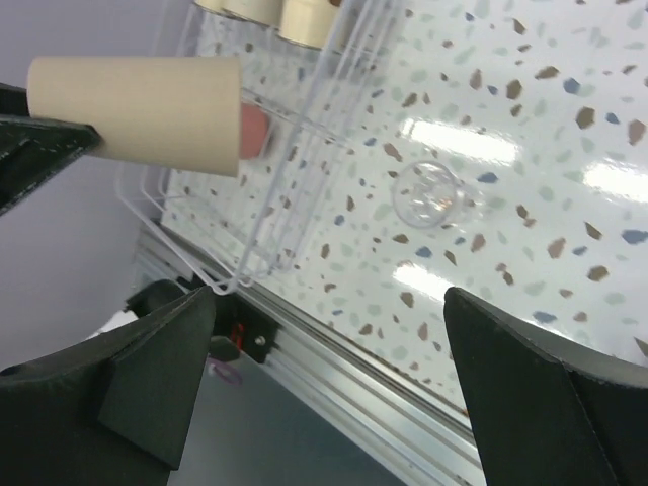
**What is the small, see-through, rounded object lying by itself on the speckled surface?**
A small clear cup or glass

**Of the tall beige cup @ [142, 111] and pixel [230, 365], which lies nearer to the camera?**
tall beige cup @ [142, 111]

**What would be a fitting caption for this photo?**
A black gripper holds a beige cylinder near a rack on a speckled tabletop.

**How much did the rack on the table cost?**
The photo can't show what the rack cost.

